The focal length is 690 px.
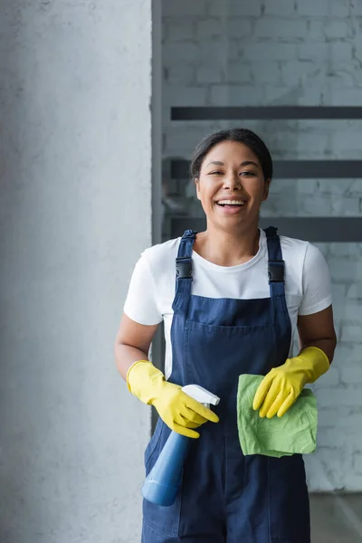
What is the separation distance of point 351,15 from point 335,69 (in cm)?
19

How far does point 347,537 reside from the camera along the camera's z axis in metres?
2.44

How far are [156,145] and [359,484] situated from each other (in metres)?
1.37

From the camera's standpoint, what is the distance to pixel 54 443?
224 centimetres

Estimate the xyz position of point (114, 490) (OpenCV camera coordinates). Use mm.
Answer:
(-217, 712, 2246)

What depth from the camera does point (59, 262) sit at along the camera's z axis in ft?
7.25

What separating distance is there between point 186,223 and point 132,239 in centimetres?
23

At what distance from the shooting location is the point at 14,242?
2211 mm

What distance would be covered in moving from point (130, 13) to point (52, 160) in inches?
20.5

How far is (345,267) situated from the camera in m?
2.38

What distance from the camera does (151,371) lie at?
5.27 ft

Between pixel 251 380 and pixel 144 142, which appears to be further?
pixel 144 142

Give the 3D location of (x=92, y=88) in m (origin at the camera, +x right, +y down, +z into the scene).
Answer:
(-0.28, -0.57, 2.16)

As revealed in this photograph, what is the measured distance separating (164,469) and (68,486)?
0.87 m

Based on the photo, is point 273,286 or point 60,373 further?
point 60,373

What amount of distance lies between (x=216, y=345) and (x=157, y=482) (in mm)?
324

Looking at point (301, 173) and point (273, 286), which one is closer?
point (273, 286)

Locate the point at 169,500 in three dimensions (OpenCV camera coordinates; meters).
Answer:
(-0.02, 0.50, 1.49)

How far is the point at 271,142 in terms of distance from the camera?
2318mm

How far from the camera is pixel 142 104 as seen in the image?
85.4 inches

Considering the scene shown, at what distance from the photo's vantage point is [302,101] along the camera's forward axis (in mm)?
2326
